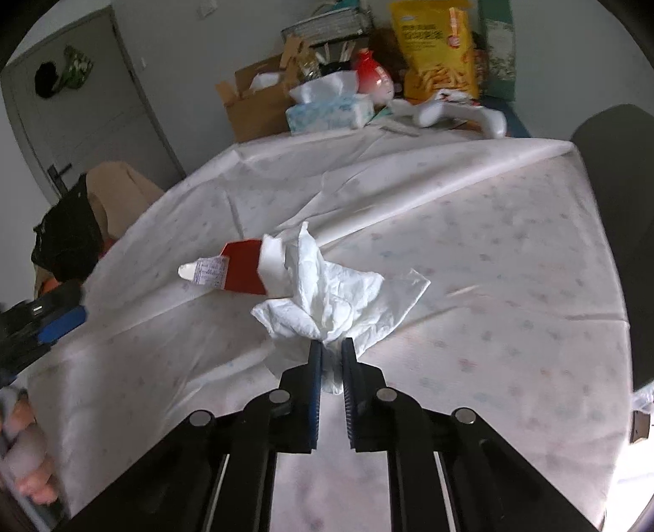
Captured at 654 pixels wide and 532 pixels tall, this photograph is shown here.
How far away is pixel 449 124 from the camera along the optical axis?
33.7 cm

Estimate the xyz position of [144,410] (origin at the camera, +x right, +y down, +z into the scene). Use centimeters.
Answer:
(-14.5, 11.2, 14.3)

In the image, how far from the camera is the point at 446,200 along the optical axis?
0.220 meters

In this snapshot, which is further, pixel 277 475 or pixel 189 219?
pixel 189 219

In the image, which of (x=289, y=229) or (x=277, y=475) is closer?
(x=277, y=475)

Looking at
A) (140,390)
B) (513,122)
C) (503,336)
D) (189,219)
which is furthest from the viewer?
(513,122)

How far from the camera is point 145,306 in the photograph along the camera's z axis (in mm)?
211

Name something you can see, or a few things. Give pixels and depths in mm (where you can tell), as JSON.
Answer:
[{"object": "tissue", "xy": [329, 294]}, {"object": "tabletop", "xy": [497, 252], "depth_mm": 168}]

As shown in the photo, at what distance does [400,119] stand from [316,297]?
38.6 cm

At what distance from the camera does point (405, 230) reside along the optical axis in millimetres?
205

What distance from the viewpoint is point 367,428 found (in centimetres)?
6.2

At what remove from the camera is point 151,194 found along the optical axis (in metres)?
0.529

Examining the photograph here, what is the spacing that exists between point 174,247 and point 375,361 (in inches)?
10.78

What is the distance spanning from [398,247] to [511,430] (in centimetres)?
15.1

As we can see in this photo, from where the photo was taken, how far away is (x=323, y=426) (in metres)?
0.120

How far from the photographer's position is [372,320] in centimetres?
14.1

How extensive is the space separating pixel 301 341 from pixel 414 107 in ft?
1.378

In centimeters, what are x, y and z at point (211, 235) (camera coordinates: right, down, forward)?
(-13.1, -3.6, 27.4)
